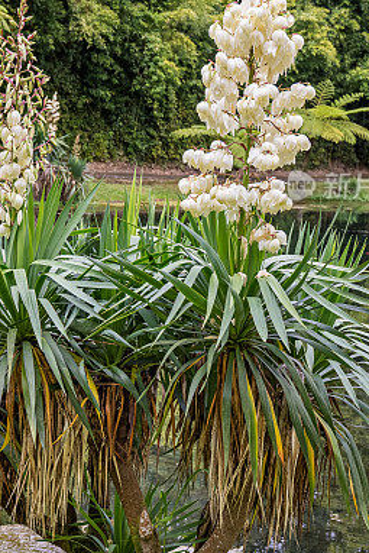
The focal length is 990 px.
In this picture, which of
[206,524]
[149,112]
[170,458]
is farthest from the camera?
[149,112]

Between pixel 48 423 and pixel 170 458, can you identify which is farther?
pixel 170 458

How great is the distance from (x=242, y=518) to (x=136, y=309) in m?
0.74

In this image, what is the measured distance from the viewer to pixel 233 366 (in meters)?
2.88

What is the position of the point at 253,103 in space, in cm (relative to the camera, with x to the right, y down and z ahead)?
(20, -51, 287)

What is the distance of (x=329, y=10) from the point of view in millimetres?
24246

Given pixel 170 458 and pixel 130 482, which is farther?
pixel 170 458

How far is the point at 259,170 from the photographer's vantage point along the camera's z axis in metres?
3.00

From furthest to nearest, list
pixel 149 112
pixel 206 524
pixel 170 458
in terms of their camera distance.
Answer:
pixel 149 112 > pixel 170 458 > pixel 206 524

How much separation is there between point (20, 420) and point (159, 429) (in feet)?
1.42

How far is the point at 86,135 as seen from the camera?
66.2 ft

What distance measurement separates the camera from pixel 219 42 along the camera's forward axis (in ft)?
9.49

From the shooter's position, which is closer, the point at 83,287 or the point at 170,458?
the point at 83,287

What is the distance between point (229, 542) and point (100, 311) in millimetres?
832

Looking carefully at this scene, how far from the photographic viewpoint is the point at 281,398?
9.89 ft

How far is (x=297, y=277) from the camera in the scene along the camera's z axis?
306 cm

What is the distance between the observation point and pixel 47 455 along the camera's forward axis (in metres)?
2.93

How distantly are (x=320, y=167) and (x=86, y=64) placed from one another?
727cm

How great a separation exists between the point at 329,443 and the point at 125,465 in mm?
641

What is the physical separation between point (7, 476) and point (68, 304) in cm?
56

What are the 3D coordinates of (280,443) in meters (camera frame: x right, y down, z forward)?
(0.26, 0.46, 2.80)

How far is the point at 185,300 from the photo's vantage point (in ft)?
9.61

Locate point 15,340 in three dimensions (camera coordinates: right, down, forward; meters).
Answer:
(-0.50, 0.19, 2.90)
